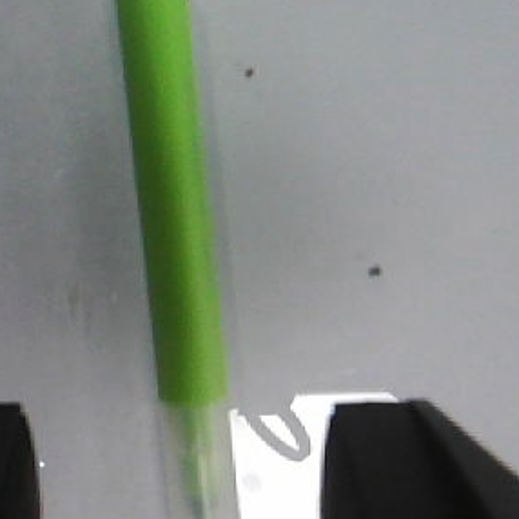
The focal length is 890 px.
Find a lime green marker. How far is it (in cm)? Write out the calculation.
Position in the image: (176, 225)
Opposite edges: (141, 235), (213, 227)
Span in pixels = sqrt((213 - 141)^2 + (235 - 227)^2) = 72 px
True span ≈ 1.7 cm
Distance = focal length * true span / span in pixels = 890 * 1.7 / 72 = 21.0 cm
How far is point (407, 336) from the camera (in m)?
0.215
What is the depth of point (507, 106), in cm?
21.6
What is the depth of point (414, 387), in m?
0.215
